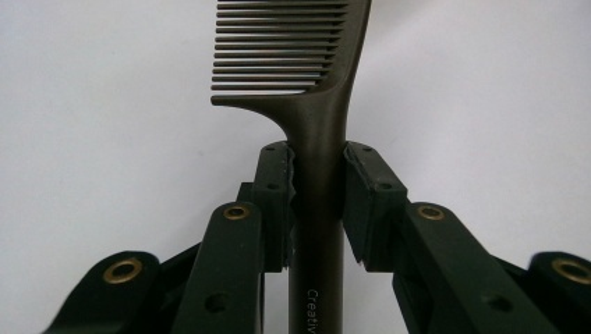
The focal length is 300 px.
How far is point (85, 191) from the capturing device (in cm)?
16.2

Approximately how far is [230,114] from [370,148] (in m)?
0.11

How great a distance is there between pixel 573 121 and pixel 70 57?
0.33m

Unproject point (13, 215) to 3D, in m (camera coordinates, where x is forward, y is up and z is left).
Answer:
(0.156, -0.025, 0.146)

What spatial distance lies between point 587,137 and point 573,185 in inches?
1.47

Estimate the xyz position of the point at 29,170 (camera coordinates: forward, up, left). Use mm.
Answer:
(166, -2, 147)

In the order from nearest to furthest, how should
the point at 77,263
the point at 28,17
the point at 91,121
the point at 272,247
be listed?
1. the point at 272,247
2. the point at 77,263
3. the point at 91,121
4. the point at 28,17

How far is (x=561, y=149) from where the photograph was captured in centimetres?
17.6

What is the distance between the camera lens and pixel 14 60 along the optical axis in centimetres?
19.9

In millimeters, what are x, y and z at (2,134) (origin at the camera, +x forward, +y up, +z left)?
(176, 19, 172)

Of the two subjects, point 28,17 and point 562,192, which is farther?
point 28,17

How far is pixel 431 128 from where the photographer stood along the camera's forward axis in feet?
0.60

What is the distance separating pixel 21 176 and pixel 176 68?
0.347 feet

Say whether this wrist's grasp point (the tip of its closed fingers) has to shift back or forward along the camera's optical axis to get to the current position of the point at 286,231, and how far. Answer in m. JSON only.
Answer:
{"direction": "back", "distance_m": 0.035}

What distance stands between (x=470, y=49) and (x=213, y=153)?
0.19 meters

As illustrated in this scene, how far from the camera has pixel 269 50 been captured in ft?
0.29

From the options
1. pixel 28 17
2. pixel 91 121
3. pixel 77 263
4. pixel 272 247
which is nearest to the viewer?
pixel 272 247

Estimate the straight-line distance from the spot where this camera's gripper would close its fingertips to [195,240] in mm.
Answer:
77

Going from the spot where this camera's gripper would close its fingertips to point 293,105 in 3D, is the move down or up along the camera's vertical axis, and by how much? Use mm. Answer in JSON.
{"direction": "up", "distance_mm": 25}

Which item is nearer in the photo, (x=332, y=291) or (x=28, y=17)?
(x=332, y=291)

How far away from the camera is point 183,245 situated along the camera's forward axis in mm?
150

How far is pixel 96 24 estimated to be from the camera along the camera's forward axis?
0.705ft

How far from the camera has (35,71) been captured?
19.6 centimetres

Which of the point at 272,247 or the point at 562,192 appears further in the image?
the point at 562,192

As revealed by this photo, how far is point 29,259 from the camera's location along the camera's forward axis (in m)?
0.15

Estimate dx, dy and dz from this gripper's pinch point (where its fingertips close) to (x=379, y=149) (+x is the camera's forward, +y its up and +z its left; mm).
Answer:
(61, 18, -39)

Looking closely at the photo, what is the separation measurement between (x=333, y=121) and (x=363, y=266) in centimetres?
8.7
